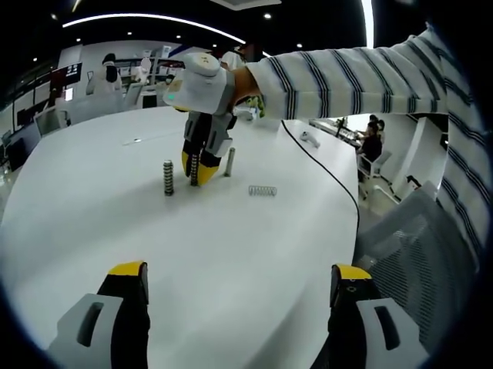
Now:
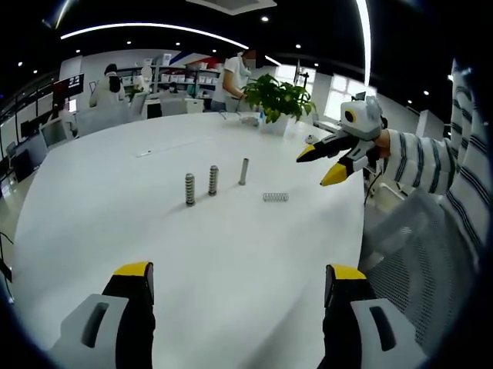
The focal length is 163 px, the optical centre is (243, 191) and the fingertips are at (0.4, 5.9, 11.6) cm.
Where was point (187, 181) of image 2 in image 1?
[165, 167]
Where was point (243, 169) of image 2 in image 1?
[228, 159]
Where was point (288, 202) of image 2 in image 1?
[276, 196]
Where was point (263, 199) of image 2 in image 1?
[248, 192]
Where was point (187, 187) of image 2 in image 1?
[166, 175]
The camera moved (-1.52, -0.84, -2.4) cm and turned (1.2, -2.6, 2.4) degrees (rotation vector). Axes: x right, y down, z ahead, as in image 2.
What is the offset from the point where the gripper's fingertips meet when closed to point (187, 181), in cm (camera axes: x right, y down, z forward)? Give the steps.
Same point in image 1: (165, 167)
Lens distortion: too large to triangulate
Depth ≈ 24.2 cm
Right of the camera ≈ -8.6 cm
Down from the camera ≈ -1.6 cm
From the fingertips = (right, down, depth) − fingertips = (-8.6, -1.6, 24.2) − (0.4, 5.9, 11.6) = (-9.0, -7.5, 12.6) cm
Between the fingers? no
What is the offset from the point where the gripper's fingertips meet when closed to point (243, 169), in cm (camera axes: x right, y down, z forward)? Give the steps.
Same point in image 1: (228, 159)
Lens distortion: small
With the camera's turn undone = (228, 159) rotated by (-1.2, 2.6, -2.4) degrees = (234, 163)
Disparity in x = 234 − 243 = -9 px, too small to triangulate
Depth ≈ 33.6 cm
Right of the camera = (x − centre x) × depth ÷ focal length = (243 − 243) × 33.6 ÷ 163 = 0.0 cm
Down from the camera = (y − centre y) × depth ÷ focal length = (169 − 191) × 33.6 ÷ 163 = -4.5 cm
From the fingertips = (right, down, depth) − fingertips = (0.0, -4.5, 33.6) − (0.4, 5.9, 11.6) = (-0.4, -10.4, 22.0) cm
Between the fingers? no
